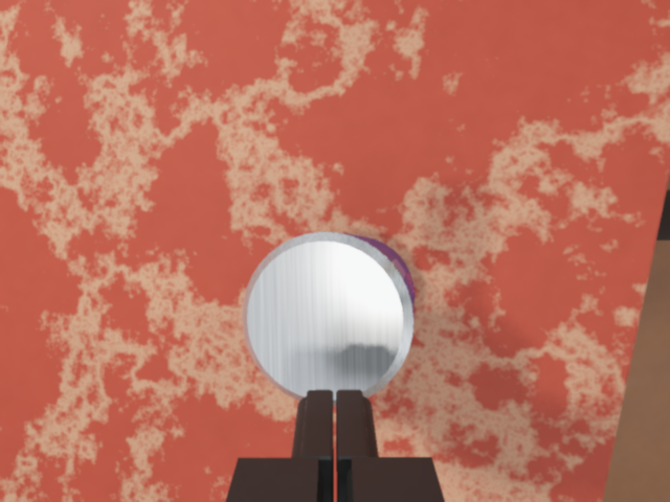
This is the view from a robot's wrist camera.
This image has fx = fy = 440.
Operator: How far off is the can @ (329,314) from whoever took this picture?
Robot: Looks like 7.1 in.
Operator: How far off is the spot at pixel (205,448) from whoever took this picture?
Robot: Looks like 12.2 in.
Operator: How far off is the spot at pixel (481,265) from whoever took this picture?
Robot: Looks like 10.8 in.
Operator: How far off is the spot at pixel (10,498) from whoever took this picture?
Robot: Looks like 13.4 in.
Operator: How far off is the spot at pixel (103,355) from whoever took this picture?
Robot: Looks like 12.8 in.
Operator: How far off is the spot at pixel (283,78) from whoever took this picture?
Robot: Looks like 11.6 in.
